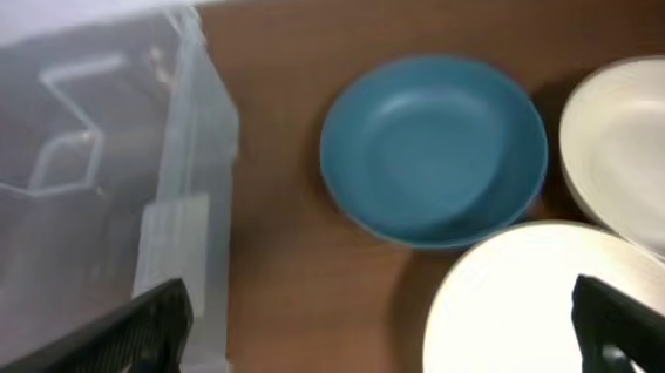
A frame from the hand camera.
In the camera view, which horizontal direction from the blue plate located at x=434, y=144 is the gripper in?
left
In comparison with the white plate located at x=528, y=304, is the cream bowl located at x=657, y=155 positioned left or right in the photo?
right
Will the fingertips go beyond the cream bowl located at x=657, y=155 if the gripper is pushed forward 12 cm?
Nope.
